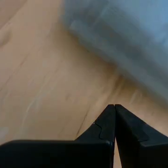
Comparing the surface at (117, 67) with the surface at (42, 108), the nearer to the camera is the surface at (42, 108).
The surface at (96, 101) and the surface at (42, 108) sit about 4.2 cm from each other.
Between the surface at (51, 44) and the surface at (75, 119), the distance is 6.1 cm.
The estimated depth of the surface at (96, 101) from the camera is 12.5 cm.
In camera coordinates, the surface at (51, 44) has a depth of 11.9 cm.
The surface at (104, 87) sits 12.9 cm from the camera.
